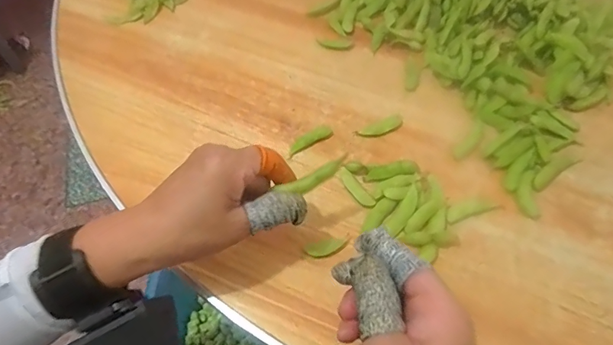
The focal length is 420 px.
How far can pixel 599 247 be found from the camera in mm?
344

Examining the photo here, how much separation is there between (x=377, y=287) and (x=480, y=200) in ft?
0.591

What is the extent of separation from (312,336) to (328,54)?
29.3 centimetres

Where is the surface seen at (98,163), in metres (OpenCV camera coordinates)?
(-0.190, -0.008, 0.386)

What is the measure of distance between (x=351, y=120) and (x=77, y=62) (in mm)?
307

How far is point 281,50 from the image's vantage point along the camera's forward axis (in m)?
0.468

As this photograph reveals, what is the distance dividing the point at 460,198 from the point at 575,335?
0.128 m

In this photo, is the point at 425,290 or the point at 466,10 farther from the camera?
the point at 466,10

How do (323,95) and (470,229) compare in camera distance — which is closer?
(470,229)

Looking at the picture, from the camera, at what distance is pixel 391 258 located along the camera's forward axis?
9.69 inches

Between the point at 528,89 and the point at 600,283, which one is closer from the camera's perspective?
the point at 600,283

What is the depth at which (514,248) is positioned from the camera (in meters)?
0.343

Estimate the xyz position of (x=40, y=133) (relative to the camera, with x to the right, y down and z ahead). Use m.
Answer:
(-0.884, -0.129, 1.404)

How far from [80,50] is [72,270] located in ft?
1.037

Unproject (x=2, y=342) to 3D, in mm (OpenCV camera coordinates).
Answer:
(-182, 102, 253)

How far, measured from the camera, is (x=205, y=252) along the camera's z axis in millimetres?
272

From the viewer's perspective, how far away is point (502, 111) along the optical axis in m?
0.412

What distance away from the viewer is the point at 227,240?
27.5cm

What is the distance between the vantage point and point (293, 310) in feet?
1.049

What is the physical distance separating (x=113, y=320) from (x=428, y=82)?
355 mm

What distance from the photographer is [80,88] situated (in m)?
0.441

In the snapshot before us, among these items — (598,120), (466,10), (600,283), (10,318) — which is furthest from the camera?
(466,10)

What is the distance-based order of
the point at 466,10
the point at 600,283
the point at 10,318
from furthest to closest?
1. the point at 466,10
2. the point at 600,283
3. the point at 10,318
